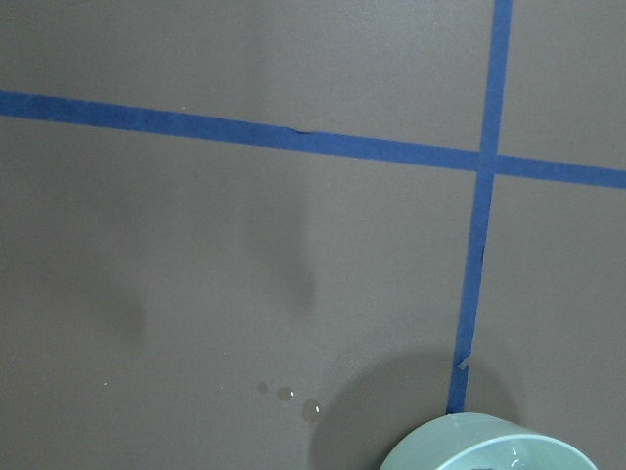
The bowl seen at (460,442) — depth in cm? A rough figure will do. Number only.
20
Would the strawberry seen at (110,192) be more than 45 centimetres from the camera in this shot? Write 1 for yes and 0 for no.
not in frame
